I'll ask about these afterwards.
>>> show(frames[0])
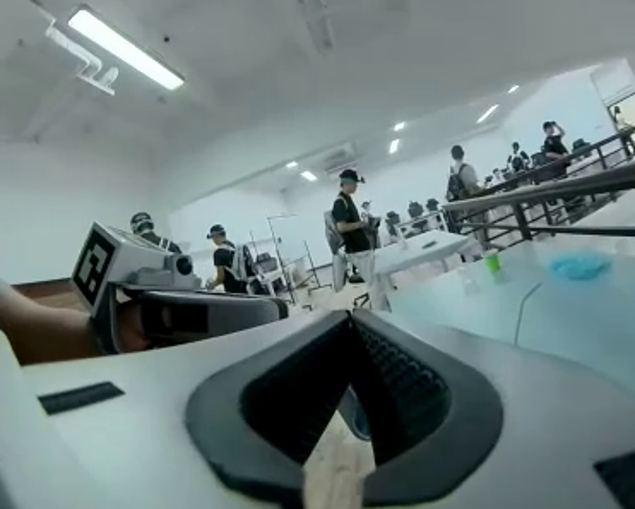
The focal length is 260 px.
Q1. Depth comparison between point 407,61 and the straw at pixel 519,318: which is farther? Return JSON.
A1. {"answer": "point 407,61"}

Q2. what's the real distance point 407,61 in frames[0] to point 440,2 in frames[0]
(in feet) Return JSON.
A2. {"answer_ft": 3.4}

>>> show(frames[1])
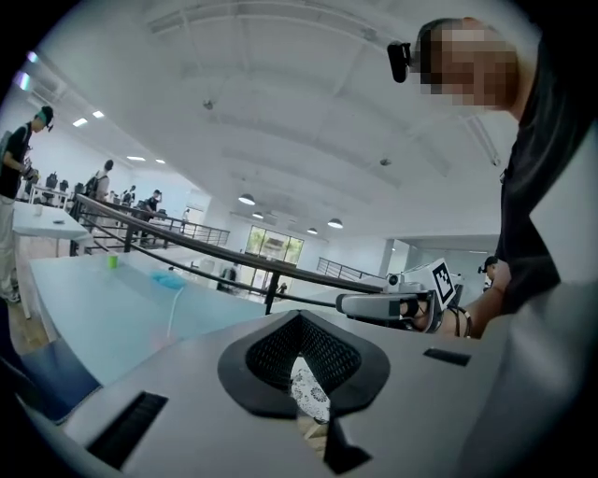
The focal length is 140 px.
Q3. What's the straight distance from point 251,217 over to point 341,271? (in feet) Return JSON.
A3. {"answer_ft": 15.8}

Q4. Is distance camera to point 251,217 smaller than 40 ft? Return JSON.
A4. {"answer": true}

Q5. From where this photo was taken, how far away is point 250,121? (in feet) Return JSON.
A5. {"answer_ft": 8.6}

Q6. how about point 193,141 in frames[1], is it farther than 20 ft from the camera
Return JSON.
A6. {"answer": false}

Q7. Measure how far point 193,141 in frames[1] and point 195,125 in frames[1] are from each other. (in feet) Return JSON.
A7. {"answer_ft": 1.4}

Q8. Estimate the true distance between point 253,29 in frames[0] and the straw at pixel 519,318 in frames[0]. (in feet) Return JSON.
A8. {"answer_ft": 10.5}

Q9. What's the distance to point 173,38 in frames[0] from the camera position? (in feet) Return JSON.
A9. {"answer_ft": 6.0}

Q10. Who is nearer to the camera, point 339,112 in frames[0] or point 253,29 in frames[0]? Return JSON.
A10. {"answer": "point 253,29 in frames[0]"}

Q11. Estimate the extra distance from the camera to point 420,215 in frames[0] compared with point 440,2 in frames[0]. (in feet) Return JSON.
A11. {"answer_ft": 10.3}

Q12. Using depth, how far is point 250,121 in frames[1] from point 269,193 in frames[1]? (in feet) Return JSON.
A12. {"answer_ft": 11.1}

